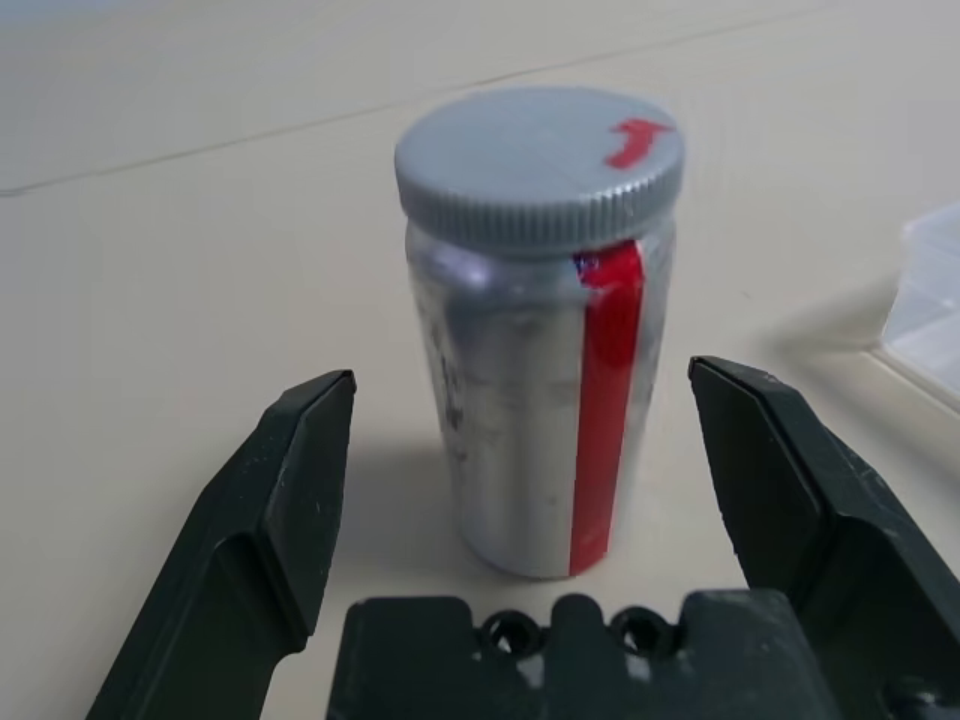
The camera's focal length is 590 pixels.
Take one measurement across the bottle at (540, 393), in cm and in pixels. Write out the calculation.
Physical size ≈ 11.8 cm
Edge pixels: (540, 87), (540, 578)
Size in pixels = 578 − 87 = 491 px
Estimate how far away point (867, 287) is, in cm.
24.6
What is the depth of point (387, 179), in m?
0.338
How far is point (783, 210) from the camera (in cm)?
29.8
